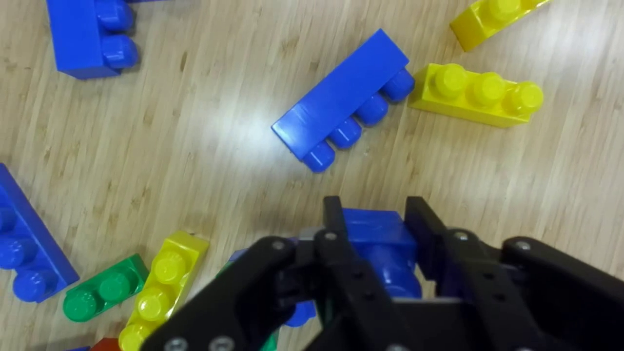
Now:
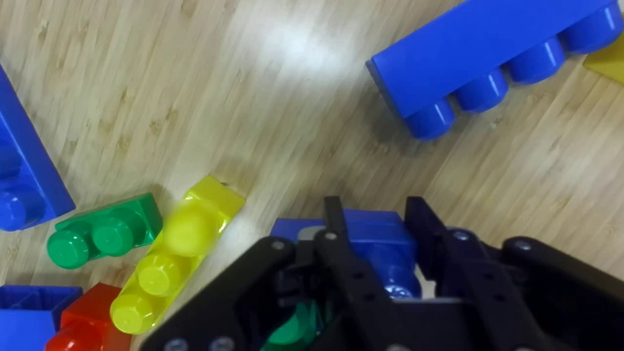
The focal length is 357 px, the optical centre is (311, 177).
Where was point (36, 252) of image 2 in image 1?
[49, 324]
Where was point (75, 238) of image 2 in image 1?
[85, 294]
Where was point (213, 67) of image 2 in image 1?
[171, 154]
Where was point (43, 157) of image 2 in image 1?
[52, 243]
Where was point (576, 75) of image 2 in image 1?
[405, 113]
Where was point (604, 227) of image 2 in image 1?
[460, 205]
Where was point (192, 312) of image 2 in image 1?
on the gripper
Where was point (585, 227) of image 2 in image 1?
[448, 209]
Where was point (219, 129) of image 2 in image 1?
[182, 195]
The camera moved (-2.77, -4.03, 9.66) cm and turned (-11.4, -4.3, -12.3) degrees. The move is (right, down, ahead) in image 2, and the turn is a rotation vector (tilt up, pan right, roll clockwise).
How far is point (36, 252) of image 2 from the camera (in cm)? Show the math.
Match in image 1: (49, 324)
Lens distortion: small
With the camera's turn undone = (49, 324) rotated by (11.4, 4.3, 12.3) degrees = (83, 192)
Shift in y = 192 - 252 = -60 px
Pixels from centre = 192 - 177 = 15 px
Depth = (focal length * move down - pixels from centre * move ahead) / shift = (357 * (-4.03) - 15 * 9.66) / (-60) = (-1438.71 - 144.9) / (-60) = -1583.61 / (-60) = 26.4 cm
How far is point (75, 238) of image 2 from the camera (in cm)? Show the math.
Match in image 1: (85, 294)
Lens distortion: small
With the camera's turn undone = (85, 294) rotated by (11.4, 4.3, 12.3) degrees = (116, 173)
Shift in y = 173 - 238 = -65 px
Pixels from centre = 173 - 177 = -4 px
Depth = (focal length * move down - pixels from centre * move ahead) / shift = (357 * (-4.03) - (-4) * 9.66) / (-65) = (-1438.71 - (-38.64)) / (-65) = -1400.07 / (-65) = 21.5 cm
